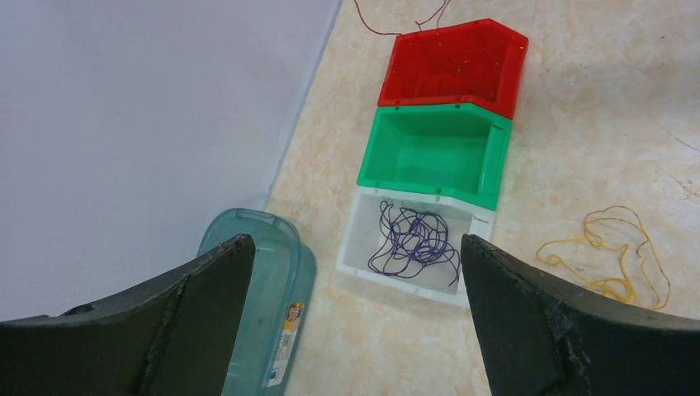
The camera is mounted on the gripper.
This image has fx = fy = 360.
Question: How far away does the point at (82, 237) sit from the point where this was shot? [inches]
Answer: 20.2 in

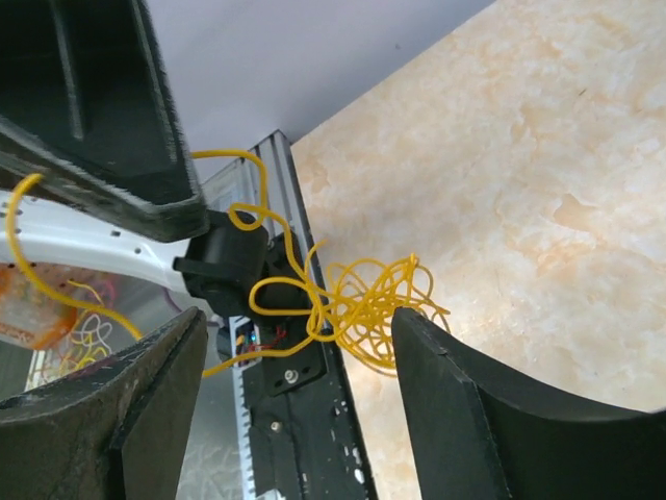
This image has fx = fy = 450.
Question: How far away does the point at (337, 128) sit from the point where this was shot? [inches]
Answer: 24.5 in

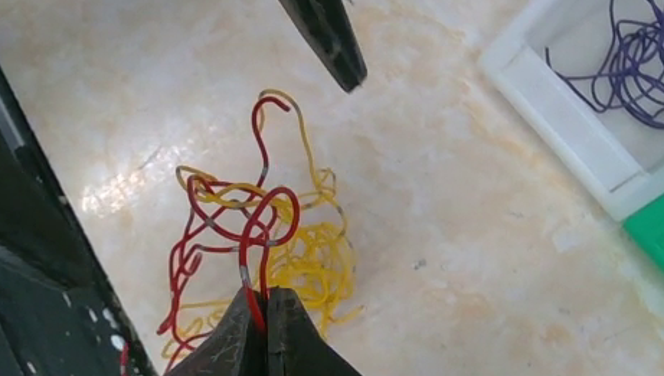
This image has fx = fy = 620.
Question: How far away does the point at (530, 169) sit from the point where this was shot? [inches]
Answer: 15.1 in

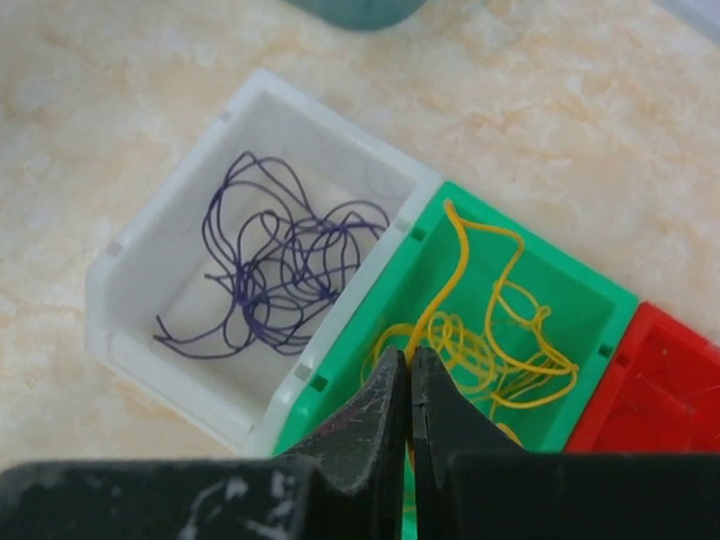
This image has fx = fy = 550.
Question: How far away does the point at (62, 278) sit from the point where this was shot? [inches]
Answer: 14.3 in

